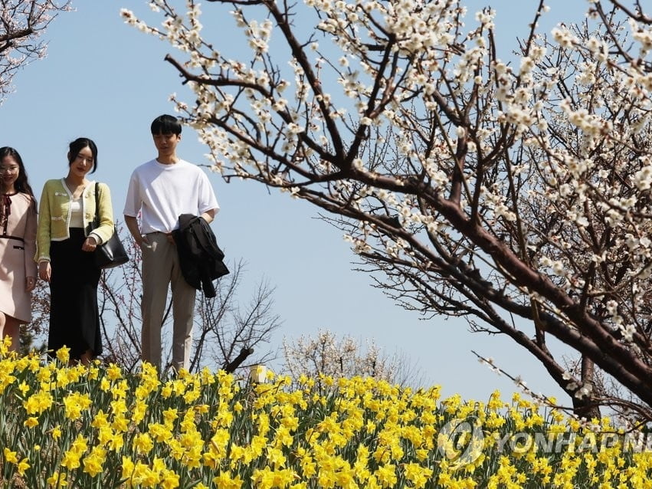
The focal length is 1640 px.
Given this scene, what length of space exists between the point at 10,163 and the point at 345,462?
724 centimetres

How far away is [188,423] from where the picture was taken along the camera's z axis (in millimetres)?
8440

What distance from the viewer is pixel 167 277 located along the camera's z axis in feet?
45.6

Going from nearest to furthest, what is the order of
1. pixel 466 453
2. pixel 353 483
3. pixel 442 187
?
1. pixel 442 187
2. pixel 353 483
3. pixel 466 453

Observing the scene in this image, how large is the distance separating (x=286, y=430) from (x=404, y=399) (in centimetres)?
674

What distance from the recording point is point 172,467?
8.27m

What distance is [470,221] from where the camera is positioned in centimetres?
626

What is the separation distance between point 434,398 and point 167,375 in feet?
9.21

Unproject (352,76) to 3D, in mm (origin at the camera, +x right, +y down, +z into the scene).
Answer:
(110, -691, 6754)

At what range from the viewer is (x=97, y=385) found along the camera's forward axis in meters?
12.0

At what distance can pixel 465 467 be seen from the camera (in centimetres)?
1055

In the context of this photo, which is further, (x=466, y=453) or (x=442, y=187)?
(x=466, y=453)

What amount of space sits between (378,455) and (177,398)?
2.21m

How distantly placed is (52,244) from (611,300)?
8.33 metres

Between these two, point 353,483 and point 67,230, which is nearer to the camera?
point 353,483

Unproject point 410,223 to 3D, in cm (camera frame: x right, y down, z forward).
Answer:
(37, -9, 719)

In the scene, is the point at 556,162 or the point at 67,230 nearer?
the point at 556,162

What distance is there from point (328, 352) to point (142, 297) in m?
23.1

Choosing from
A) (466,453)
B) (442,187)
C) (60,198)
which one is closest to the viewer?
(442,187)

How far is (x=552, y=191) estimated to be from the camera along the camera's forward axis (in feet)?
31.3

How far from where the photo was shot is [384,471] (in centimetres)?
826

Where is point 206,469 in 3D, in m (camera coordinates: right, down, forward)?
(-0.61, 1.14, 8.35)

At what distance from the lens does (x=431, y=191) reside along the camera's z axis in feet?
20.9
